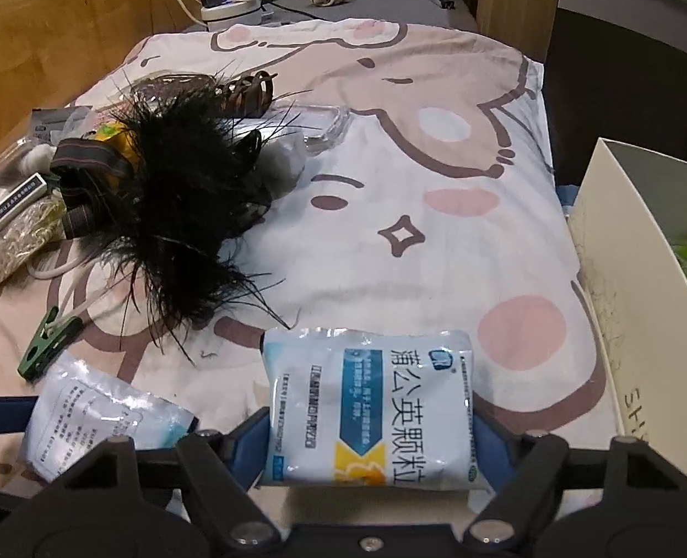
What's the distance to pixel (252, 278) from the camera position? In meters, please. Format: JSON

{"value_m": 0.227}

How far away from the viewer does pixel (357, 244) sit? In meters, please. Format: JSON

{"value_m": 0.240}

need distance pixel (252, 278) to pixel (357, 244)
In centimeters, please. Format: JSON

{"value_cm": 6.4}

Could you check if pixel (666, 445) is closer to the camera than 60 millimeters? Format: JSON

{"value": false}

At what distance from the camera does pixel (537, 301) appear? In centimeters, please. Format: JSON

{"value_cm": 19.8}

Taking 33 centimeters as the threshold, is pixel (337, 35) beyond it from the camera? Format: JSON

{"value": true}

